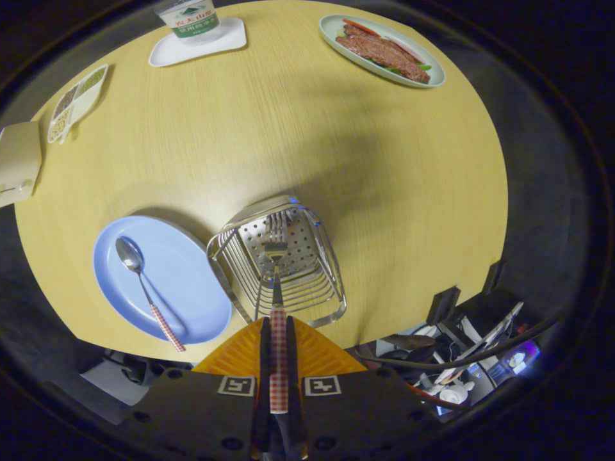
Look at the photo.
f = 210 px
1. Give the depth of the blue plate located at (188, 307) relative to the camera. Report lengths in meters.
0.234 metres.
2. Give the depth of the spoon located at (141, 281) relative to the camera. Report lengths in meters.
0.210 metres.
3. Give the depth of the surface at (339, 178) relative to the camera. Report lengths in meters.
0.229 metres.
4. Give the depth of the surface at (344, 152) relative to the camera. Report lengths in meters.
0.222 metres.
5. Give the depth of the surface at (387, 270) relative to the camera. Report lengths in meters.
0.268 metres.
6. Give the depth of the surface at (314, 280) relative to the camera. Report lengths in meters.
0.251 metres.
